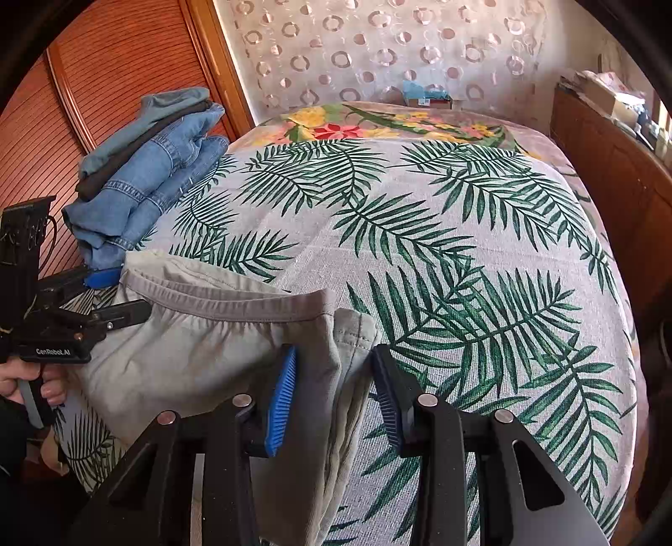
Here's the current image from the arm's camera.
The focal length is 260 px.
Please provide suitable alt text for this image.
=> Black grippers near folded clothes on a bed with a palm-leaf cover.
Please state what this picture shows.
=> The picture shows black grippers above a bed with a leaf-patterned cover, on which light-coloured trousers and a stack of folded clothes, including denim, are lying.
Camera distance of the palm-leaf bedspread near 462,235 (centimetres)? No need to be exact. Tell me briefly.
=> I'd estimate 17 cm.
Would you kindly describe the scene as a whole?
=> The scene is a room with a bed covered in white fabric with green palm leaves, and a brightly coloured floral fabric is visible at its far end. A stack of folded garments and a pale pair of trousers or shorts lie on the bed, while a hand holds a black gripping device at the left and two black jaws with blue pads extend from the bottom. Reddish-brown wooden panelling stands at the left, a wooden cabinet with items on top is at the right, and a curtain with a circle pattern hangs at the back.
